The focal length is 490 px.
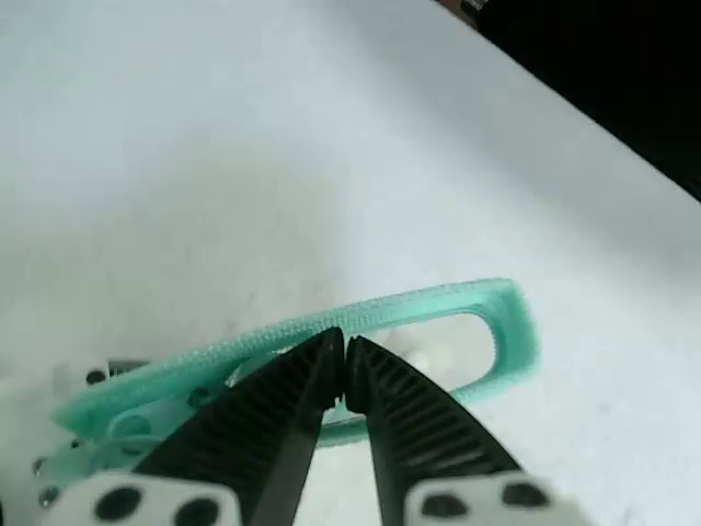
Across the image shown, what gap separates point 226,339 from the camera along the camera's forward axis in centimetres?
32.0

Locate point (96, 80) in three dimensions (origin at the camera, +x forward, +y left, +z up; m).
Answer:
(0.366, 0.195, 0.135)

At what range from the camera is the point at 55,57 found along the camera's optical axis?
0.368 m

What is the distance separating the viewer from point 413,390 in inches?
4.29

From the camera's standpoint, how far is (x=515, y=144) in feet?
1.267

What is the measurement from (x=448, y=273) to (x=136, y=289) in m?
0.211

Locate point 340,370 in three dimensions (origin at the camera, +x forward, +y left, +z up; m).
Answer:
(0.128, 0.005, -0.028)

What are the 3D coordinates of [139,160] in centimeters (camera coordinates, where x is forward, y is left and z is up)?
(35.0, 15.6, 7.3)

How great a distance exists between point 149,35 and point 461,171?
0.263 meters

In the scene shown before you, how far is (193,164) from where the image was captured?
35.4 cm

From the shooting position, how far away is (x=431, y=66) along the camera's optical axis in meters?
0.400

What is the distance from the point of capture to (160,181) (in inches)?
13.66

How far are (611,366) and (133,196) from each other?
35.2cm

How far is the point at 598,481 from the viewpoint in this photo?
324 millimetres

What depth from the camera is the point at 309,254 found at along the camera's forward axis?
34.4 centimetres

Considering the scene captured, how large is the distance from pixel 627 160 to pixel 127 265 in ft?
1.240

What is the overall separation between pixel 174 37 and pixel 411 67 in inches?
7.34

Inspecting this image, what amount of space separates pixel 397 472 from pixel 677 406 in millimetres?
340
